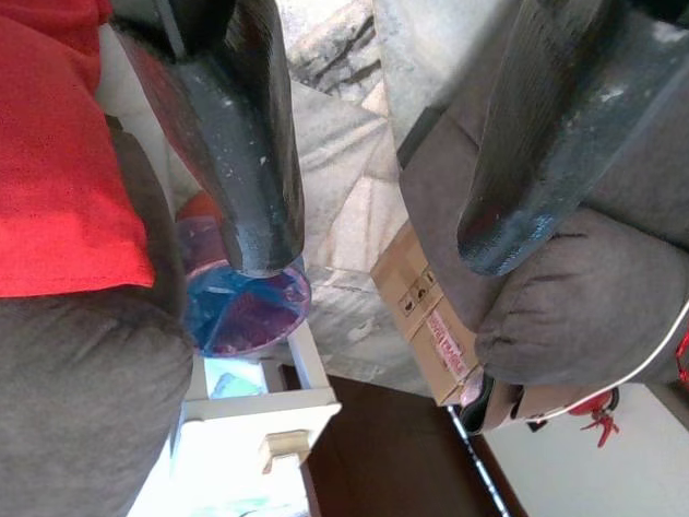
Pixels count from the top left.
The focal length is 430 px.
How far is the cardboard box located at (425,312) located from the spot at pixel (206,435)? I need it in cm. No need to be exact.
56
